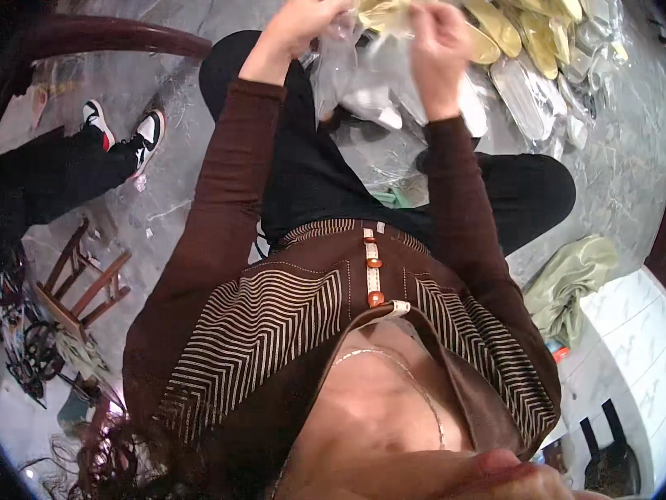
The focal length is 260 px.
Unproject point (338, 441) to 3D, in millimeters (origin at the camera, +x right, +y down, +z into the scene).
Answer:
(2, 111, 119)

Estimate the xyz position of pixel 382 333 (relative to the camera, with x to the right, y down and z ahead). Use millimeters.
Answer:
(43, 72, 212)

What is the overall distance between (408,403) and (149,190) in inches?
41.95

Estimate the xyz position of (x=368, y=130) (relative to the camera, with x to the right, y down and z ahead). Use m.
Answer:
(0.103, -0.359, 0.702)

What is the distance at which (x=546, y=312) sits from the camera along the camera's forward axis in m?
1.07

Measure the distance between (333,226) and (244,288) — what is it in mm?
205

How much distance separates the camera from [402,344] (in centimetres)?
19.7

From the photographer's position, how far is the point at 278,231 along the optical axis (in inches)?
16.16

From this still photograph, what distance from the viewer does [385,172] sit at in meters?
0.78

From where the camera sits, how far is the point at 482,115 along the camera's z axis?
23.32 inches

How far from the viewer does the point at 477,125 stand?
609mm

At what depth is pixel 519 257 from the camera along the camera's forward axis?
94.0 centimetres

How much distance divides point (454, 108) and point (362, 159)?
55.2 cm

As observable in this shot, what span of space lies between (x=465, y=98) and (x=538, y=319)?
1.29 m

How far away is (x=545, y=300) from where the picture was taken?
3.327 ft

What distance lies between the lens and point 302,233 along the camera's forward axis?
0.39m
